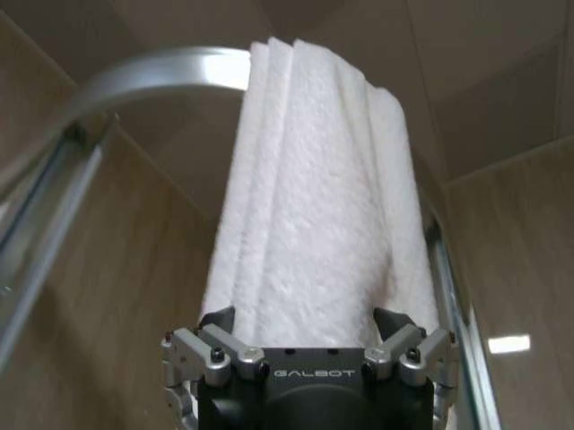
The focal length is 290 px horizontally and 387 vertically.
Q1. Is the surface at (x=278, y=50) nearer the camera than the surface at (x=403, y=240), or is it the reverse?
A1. surface at (x=403, y=240)

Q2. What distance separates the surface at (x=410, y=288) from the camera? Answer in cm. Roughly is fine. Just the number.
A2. 27

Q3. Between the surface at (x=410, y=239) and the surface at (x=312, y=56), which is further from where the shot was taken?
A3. surface at (x=312, y=56)

